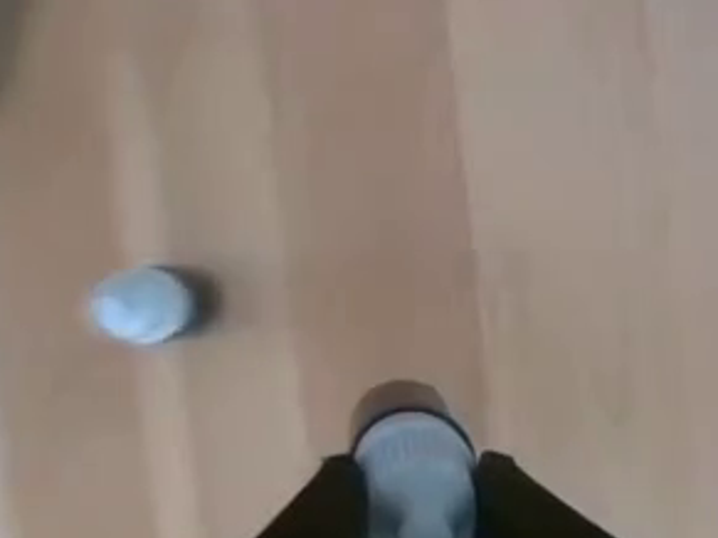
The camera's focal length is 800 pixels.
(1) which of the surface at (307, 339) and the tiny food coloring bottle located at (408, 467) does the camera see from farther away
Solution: The surface at (307, 339) sits farther back.
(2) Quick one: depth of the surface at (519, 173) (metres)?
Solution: Estimated at 0.208 metres.
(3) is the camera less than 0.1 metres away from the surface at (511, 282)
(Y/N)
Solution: N
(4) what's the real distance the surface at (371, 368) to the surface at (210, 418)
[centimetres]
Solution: 4.6 centimetres or so.
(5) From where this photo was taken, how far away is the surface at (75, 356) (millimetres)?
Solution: About 221 millimetres from the camera.
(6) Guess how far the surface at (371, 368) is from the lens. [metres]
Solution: Maybe 0.209 metres.
